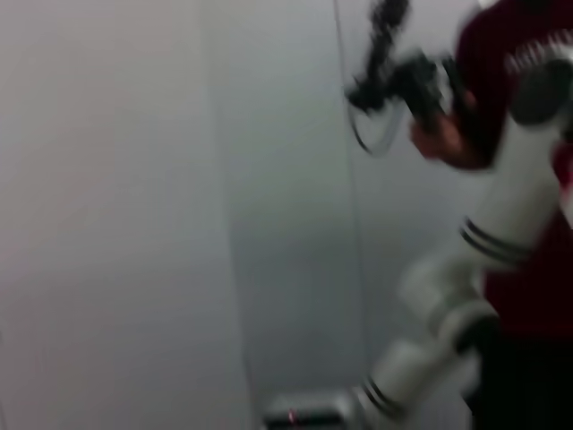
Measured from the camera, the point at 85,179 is 86.6 cm away.
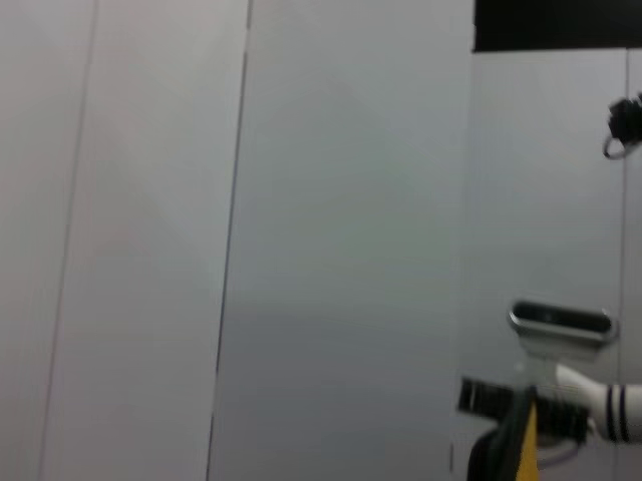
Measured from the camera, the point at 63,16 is 61.3 cm away.
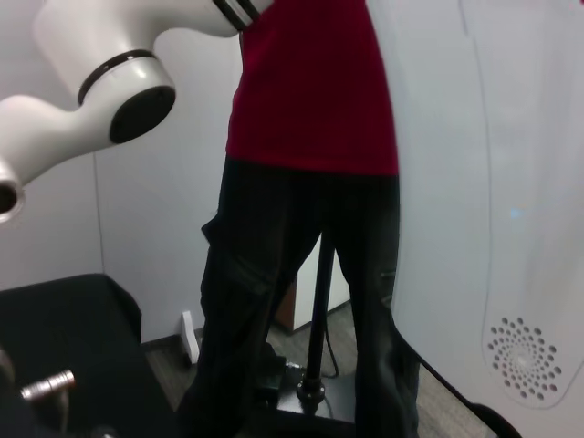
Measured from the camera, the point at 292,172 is 95.2 cm away.
